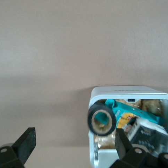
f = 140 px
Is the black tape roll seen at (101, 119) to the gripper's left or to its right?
Right
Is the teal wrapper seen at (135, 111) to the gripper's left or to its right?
Right
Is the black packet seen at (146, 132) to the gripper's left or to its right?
Right
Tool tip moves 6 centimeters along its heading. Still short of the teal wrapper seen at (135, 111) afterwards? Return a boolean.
True
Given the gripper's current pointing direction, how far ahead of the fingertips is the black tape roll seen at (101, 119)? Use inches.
About 2.7 inches
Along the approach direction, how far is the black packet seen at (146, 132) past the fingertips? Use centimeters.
About 5.5 centimeters
